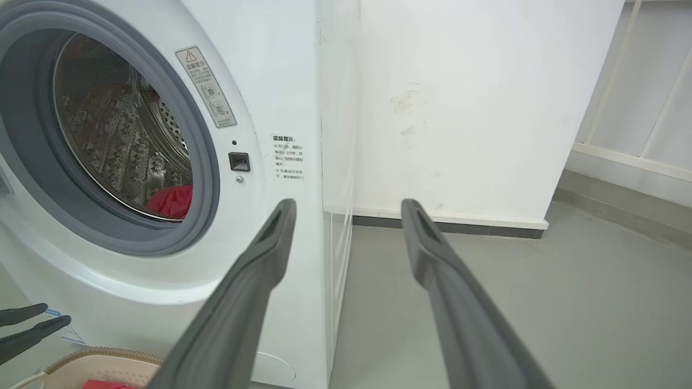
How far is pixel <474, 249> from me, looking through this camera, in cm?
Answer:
91.6
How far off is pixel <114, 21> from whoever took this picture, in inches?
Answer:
9.8
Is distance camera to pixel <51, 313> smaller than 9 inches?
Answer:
Nope
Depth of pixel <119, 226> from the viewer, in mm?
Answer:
429
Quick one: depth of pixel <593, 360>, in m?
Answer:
0.560
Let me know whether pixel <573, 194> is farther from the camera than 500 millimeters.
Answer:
Yep
